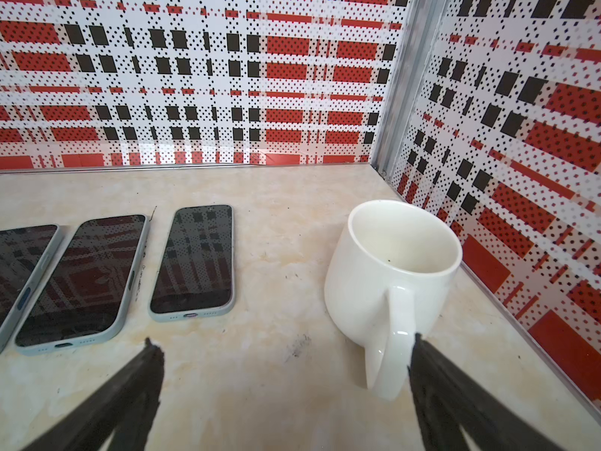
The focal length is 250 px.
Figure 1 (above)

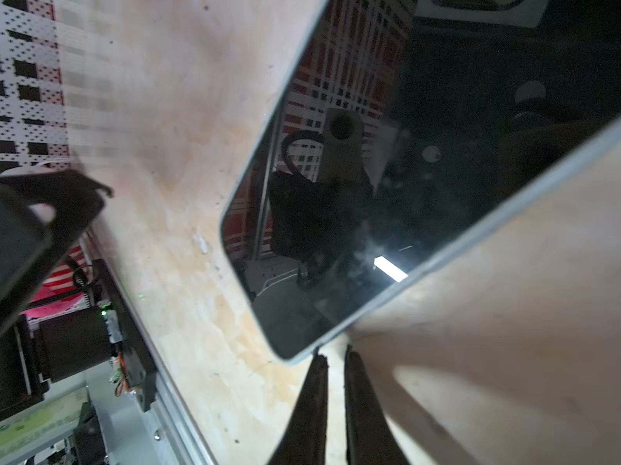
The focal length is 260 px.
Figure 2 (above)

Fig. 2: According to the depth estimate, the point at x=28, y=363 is 26.6 centimetres from the camera.
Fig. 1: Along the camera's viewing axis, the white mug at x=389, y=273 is 16.5 centimetres out.
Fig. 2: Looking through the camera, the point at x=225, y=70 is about 12.8 centimetres away.
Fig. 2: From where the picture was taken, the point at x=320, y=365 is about 8.7 centimetres away.
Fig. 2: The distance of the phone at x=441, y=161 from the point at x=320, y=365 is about 6.9 centimetres.
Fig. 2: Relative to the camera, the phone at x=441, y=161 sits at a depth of 6.3 centimetres.
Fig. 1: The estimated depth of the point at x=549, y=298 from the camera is 27.8 centimetres.
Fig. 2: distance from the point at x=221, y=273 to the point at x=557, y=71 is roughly 16.4 centimetres
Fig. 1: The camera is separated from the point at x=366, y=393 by 19.0 centimetres.
